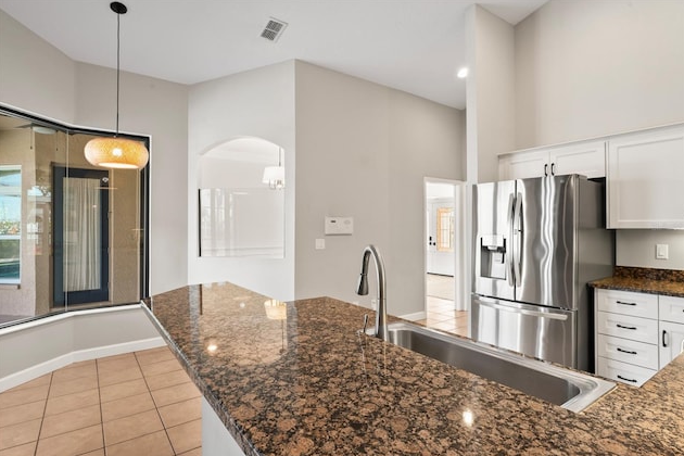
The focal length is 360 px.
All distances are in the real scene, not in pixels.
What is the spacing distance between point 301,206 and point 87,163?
2.43m

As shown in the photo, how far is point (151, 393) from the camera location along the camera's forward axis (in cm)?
313

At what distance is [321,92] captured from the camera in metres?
4.22

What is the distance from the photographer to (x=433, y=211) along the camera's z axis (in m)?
10.4

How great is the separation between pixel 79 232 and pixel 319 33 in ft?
11.0

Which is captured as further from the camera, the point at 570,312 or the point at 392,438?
the point at 570,312

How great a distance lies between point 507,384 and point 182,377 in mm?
3193

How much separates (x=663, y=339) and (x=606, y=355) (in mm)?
392

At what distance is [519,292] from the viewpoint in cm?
295

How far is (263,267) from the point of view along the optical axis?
4.19m

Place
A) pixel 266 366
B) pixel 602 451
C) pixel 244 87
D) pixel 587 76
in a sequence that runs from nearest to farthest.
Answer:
pixel 602 451 → pixel 266 366 → pixel 587 76 → pixel 244 87

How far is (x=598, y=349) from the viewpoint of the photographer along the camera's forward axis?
2.82m

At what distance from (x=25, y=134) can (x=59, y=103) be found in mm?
443

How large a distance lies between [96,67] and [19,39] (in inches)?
32.3

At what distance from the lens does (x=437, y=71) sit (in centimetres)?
452

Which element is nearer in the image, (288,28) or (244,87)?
(288,28)

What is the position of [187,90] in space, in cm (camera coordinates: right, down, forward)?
(-196, -174, 462)

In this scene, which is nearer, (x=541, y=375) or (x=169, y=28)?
(x=541, y=375)

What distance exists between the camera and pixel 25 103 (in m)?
3.32

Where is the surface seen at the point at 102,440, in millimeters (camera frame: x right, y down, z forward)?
(-1609, 1427, 2458)

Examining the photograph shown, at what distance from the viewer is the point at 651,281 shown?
2.94 metres

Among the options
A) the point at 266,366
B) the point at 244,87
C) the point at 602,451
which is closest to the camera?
the point at 602,451

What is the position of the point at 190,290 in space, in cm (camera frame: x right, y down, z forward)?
(-87, 36, 209)
